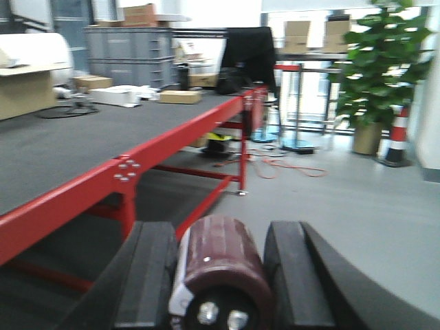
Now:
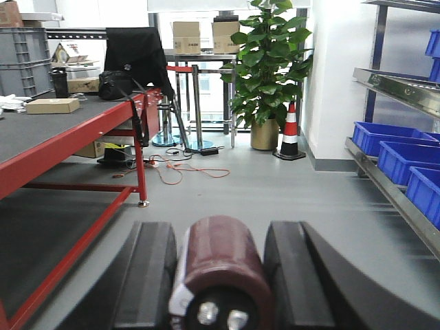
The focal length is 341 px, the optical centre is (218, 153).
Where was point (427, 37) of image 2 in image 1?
out of view
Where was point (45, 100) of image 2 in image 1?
[173, 92]
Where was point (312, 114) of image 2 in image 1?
[426, 120]
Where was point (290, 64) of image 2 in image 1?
[406, 65]
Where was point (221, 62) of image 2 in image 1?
[328, 62]
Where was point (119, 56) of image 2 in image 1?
[236, 54]
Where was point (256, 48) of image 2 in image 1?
[369, 48]
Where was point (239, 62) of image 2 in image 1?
[348, 62]
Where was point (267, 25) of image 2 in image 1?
[381, 24]
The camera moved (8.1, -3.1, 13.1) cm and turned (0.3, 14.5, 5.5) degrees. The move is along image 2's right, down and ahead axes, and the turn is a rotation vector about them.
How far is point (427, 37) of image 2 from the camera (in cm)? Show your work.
In image 1: out of view, so can't triangulate
Depth ≈ 241.8 cm
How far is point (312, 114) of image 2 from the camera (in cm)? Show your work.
In image 1: (426, 120)
Lens distortion: small
Without the rotation = (426, 120) rotated by (-0.3, -14.5, -5.5) degrees = (318, 111)
Disparity in x = 318 - 312 = 6 px, too small to triangulate
Depth ≈ 297.1 cm
